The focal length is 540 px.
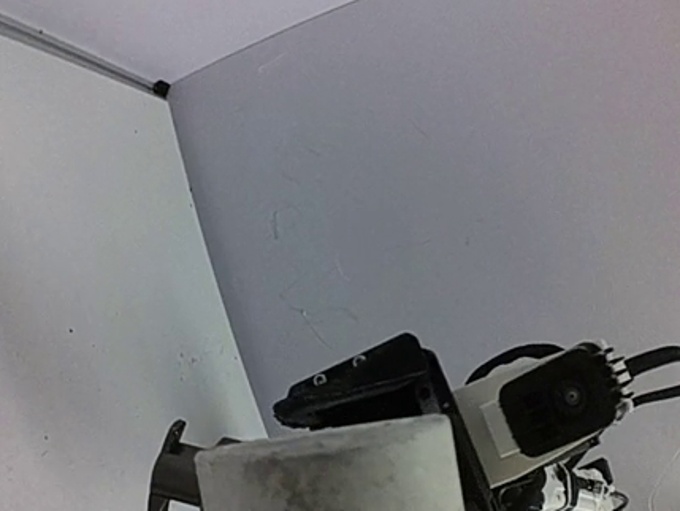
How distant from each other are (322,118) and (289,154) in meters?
0.077

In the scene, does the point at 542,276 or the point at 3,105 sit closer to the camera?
the point at 3,105

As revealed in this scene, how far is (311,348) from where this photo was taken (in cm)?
83.1

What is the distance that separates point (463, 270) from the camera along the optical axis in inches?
30.39

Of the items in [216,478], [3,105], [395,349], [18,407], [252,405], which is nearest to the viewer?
[216,478]

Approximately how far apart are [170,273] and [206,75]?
1.202ft

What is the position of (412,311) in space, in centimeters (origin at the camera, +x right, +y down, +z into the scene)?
(10.8, 8.3, 79.2)

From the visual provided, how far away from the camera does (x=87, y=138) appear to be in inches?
24.40

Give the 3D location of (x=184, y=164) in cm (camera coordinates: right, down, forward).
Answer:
(-26.3, -15.4, 88.1)

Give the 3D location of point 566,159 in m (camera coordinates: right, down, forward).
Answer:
(0.328, -0.140, 0.729)

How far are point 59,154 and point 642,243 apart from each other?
78.2cm

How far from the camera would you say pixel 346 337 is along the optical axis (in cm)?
81.7

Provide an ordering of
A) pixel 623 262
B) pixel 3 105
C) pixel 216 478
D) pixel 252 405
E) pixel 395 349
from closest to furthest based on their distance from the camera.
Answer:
pixel 216 478 < pixel 395 349 < pixel 3 105 < pixel 623 262 < pixel 252 405

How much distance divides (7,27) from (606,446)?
992mm

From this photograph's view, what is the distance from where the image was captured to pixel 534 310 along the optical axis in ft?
2.444

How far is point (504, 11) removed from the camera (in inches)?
29.41

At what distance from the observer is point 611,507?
458 mm

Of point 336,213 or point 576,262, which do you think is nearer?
point 576,262

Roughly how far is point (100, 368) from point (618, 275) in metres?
0.688

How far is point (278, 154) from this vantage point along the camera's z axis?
2.759 ft

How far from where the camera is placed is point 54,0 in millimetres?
549

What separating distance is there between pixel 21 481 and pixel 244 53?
2.365 feet

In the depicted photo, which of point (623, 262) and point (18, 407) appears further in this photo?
point (623, 262)
